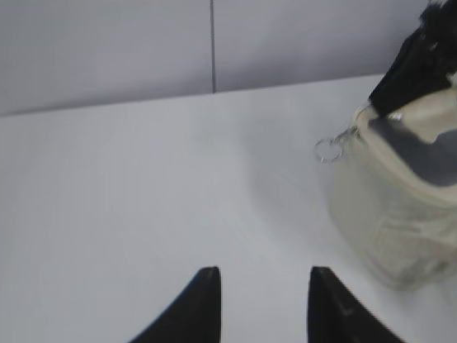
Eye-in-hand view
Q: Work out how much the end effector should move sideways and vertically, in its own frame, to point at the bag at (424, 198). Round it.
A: Right by 14 centimetres, then down by 6 centimetres.
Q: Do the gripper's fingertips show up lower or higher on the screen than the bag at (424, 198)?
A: Lower.
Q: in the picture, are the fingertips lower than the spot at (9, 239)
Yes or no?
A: Yes.
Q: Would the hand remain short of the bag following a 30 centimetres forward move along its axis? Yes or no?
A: No.
